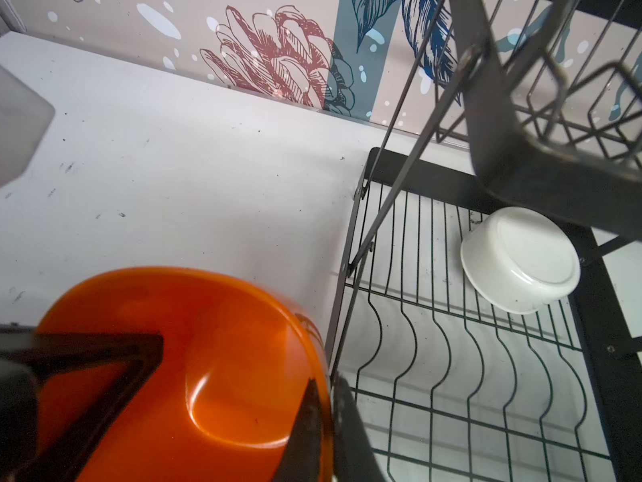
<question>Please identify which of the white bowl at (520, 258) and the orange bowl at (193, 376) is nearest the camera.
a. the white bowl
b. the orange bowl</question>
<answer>b</answer>
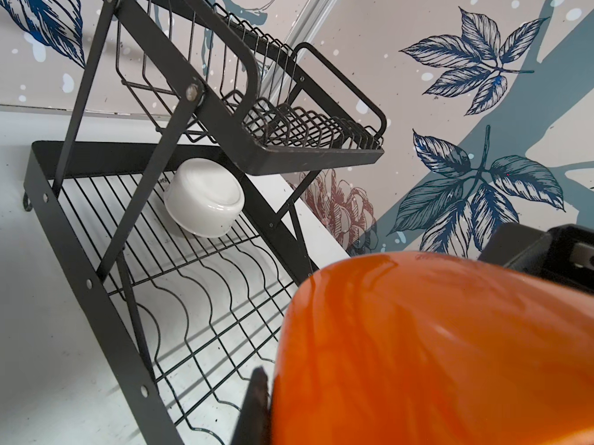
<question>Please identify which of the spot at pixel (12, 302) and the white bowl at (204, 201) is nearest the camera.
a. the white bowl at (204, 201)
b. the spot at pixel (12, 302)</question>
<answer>b</answer>
